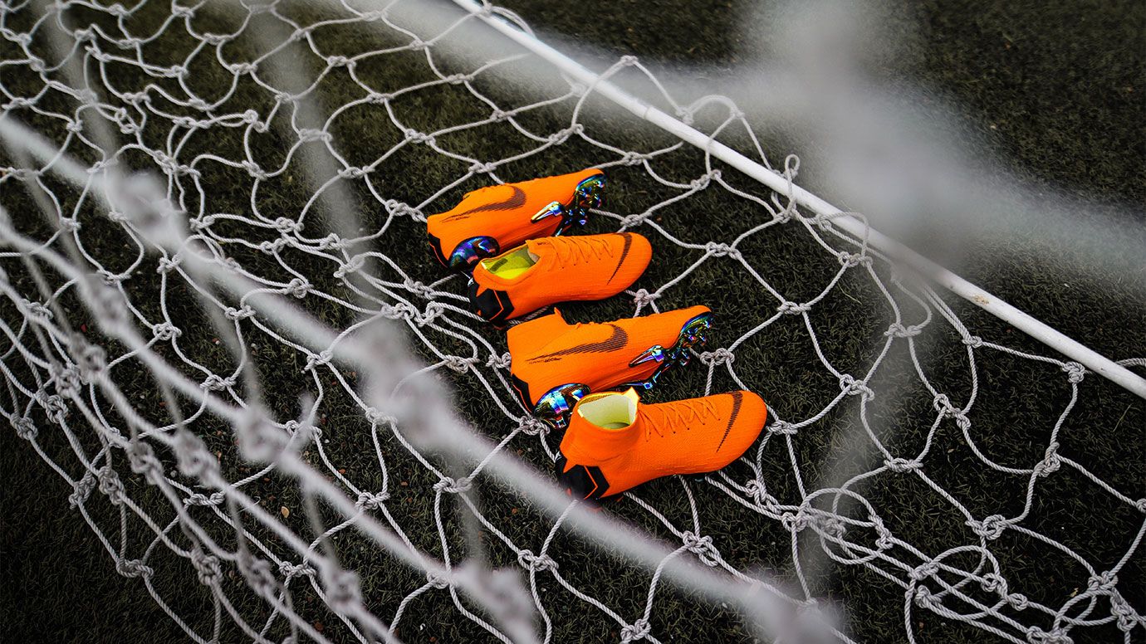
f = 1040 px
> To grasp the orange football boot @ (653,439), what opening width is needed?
About 0.11 m
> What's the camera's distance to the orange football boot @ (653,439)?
About 1.25 m
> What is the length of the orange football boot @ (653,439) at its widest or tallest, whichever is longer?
About 0.26 m
